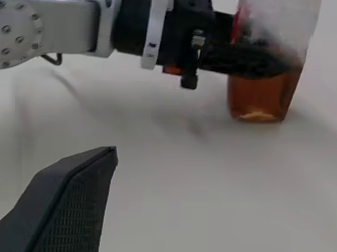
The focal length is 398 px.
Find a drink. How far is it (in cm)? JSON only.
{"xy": [262, 93], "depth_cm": 35.7}
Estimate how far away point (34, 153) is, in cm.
31.6
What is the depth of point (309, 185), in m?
0.309
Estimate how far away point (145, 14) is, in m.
0.314
